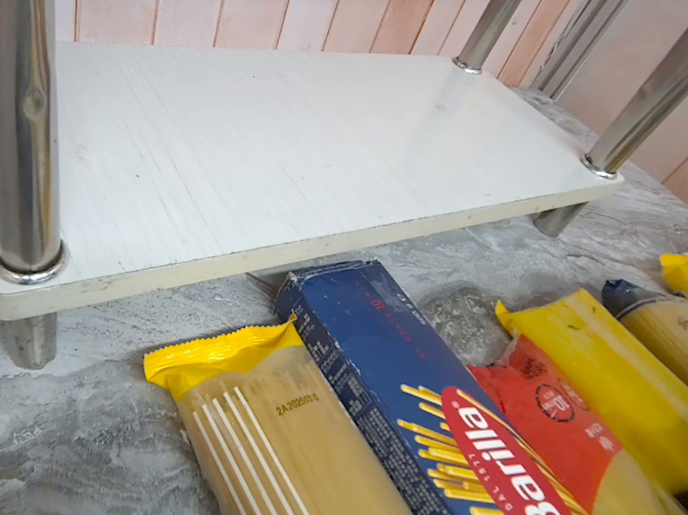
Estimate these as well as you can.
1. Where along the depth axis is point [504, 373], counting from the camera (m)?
approximately 0.312m
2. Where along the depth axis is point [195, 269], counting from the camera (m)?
approximately 0.223m
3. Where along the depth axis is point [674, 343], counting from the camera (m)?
approximately 0.429m
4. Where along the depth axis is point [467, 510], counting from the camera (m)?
approximately 0.233m
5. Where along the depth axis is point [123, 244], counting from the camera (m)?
approximately 0.207m
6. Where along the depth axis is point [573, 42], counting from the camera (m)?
approximately 0.831m
